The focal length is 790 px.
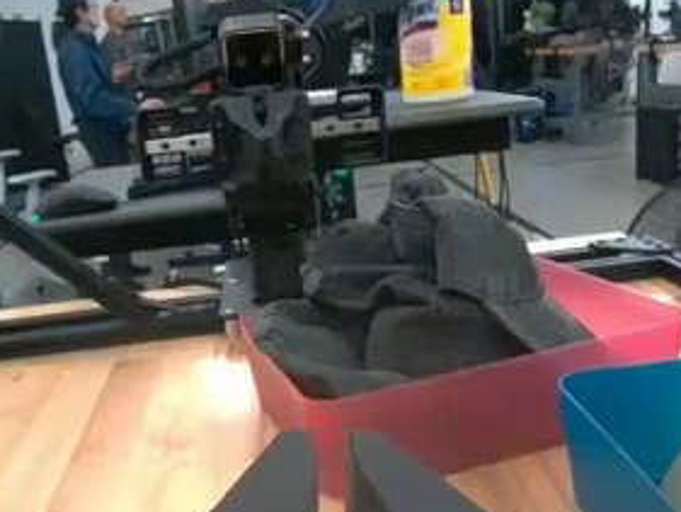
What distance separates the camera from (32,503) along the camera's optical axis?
1.552 feet

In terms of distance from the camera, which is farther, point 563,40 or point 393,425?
point 563,40

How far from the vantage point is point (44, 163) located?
14.677ft

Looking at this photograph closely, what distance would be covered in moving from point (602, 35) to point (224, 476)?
548.5 cm

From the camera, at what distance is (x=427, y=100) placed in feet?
4.054

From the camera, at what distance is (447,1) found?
1.198 metres

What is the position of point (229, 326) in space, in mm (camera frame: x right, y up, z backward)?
(-109, -69, -749)

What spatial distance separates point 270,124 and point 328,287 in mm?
120

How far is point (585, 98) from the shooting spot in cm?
563.2

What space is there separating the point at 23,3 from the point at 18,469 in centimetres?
478.7

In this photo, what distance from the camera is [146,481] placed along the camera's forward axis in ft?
1.607

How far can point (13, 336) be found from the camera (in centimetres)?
76.6

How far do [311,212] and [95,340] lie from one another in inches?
11.45

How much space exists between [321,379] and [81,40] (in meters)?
4.049

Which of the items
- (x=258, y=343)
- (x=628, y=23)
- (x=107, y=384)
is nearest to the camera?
(x=258, y=343)

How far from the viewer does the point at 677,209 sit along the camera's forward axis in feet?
9.670

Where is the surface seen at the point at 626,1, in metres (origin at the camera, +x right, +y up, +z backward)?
(1.813, 1.616, -5.416)

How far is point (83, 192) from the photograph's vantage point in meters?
1.135

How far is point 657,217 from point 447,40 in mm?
1981

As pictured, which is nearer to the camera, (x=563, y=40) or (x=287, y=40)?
(x=287, y=40)

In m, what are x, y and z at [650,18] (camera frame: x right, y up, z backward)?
(1.945, 1.489, -5.356)

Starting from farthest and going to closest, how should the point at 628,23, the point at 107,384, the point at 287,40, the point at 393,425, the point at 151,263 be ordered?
the point at 628,23 → the point at 151,263 → the point at 107,384 → the point at 287,40 → the point at 393,425
